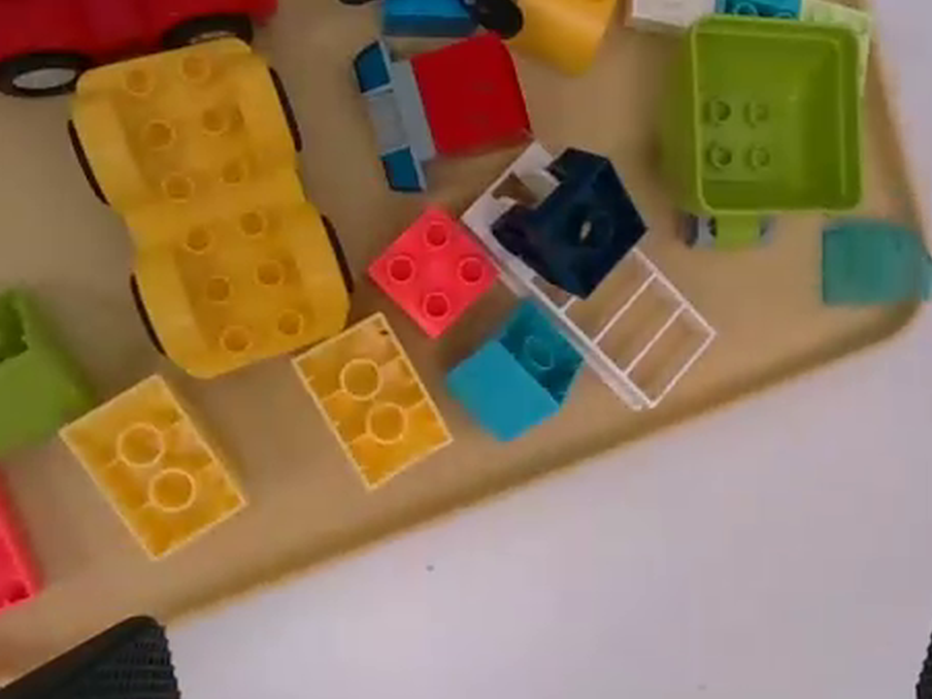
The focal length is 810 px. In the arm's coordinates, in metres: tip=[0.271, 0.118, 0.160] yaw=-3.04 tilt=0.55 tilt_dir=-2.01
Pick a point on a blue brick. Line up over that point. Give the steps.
Blue brick: at (514, 384)
Where the gripper would land: (391, 477)
Gap right in the image ≈ 0.040 m
Gap up in the image ≈ 0.030 m
Image right, in the arm's axes = (cos(yaw), sin(yaw)) = (cos(-3.04), sin(-3.04)) = (-0.995, -0.101)
Image up, in the arm's axes = (-sin(yaw), cos(yaw)) = (0.101, -0.995)
Move = gap right × image right + gap up × image up = 0.040 × (-0.995, -0.101) + 0.030 × (0.101, -0.995) = (-0.037, -0.034) m
Goal = tip + move = (0.271, 0.118) + (-0.037, -0.034) = (0.234, 0.084) m
Distance to move = √((-0.037)² + (-0.034)²) = 0.050 m
Lined up to begin with (within 0.02 m)? 0.050 ≥ 0.02, so no
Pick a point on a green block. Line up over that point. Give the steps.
Green block: at (1, 380)
Where the gripper would land: (391, 477)
Gap right in the image ≈ -0.109 m
Gap up in the image ≈ 0.033 m
Image right, in the arm's axes = (cos(yaw), sin(yaw)) = (cos(-3.04), sin(-3.04)) = (-0.995, -0.101)
Image up, in the arm's axes = (-sin(yaw), cos(yaw)) = (0.101, -0.995)
Move = gap right × image right + gap up × image up = -0.109 × (-0.995, -0.101) + 0.033 × (0.101, -0.995) = (0.112, -0.022) m
Goal = tip + move = (0.271, 0.118) + (0.112, -0.022) = (0.383, 0.096) m
Distance to move = √(0.112² + (-0.022)²) = 0.114 m
Lined up to begin with (within 0.02 m)? 0.114 ≥ 0.02, so no
